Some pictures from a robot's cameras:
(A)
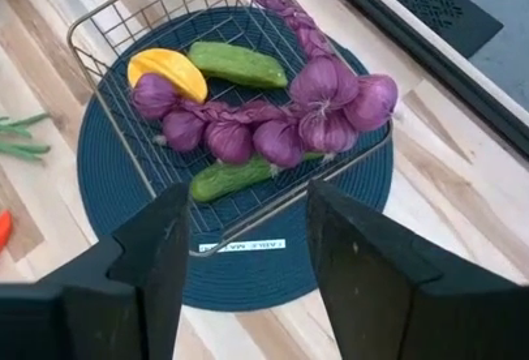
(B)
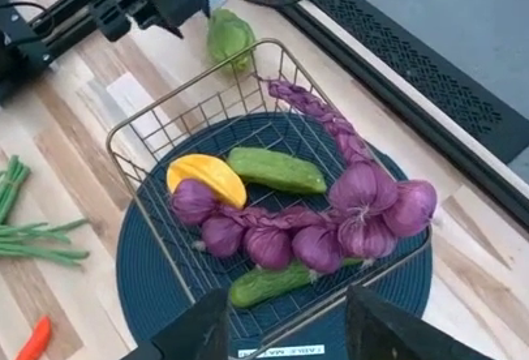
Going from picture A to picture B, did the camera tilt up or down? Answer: up
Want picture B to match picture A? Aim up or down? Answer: down
